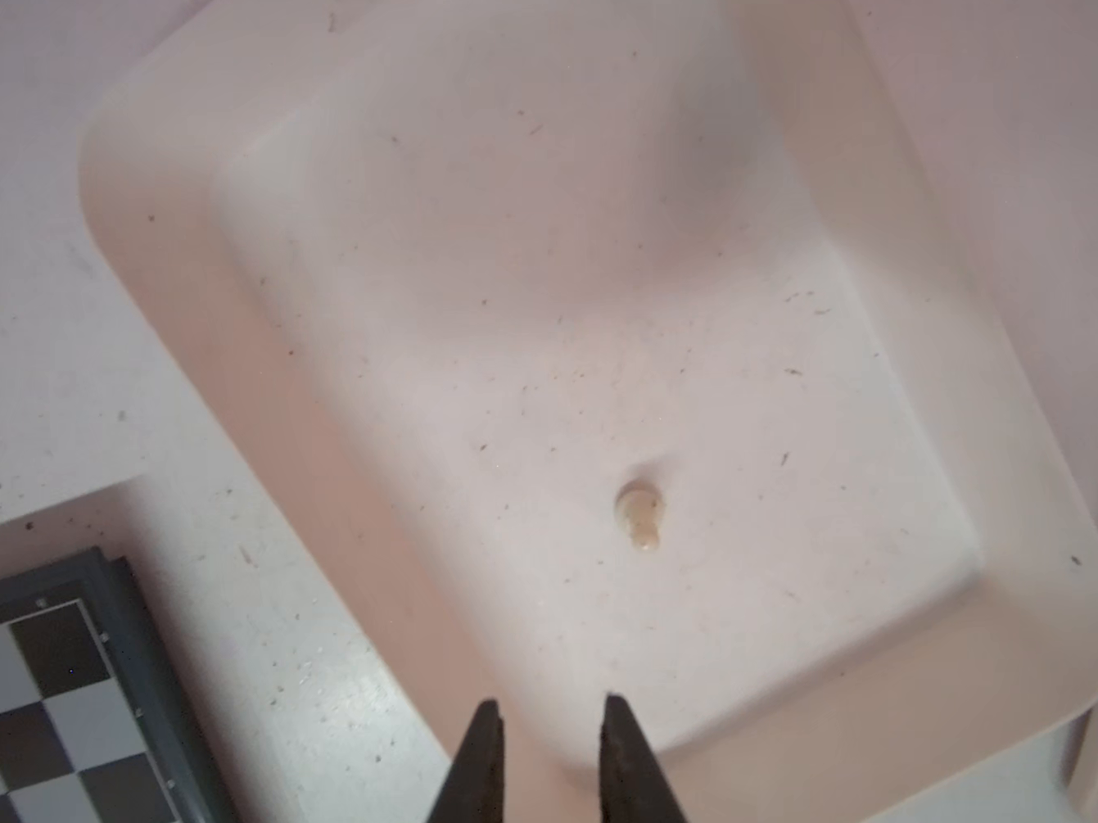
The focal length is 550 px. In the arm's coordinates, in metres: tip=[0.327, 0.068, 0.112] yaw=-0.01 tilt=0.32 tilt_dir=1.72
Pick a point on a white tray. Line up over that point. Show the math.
White tray: at (517, 227)
Spot straight below the gripper: (555, 525)
Error right in the picture: about -0.012 m
Error up in the picture: about 0.093 m
Picture right, in the arm's axes = (cos(yaw), sin(yaw)) = (cos(-0.01), sin(-0.01)) = (1.000, -0.010)
Picture up, in the arm's axes = (-sin(yaw), cos(yaw)) = (0.010, 1.000)
Move = error right * picture right + error up * picture up = -0.012 * (1.000, -0.010) + 0.093 * (0.010, 1.000) = (-0.011, 0.093) m
New position = tip + move = (0.327, 0.068) + (-0.011, 0.093) = (0.316, 0.161) m
Distance to move = sqrt((-0.011)^2 + 0.093^2) = 0.094 m
Lined up to begin with (within 0.02 m)? 0.094 >= 0.02, so no
